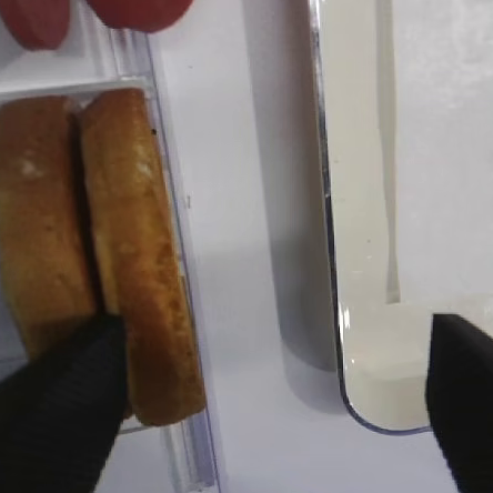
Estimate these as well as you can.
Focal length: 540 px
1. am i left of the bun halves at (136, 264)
No
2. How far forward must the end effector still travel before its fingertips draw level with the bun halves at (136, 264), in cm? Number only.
0.8
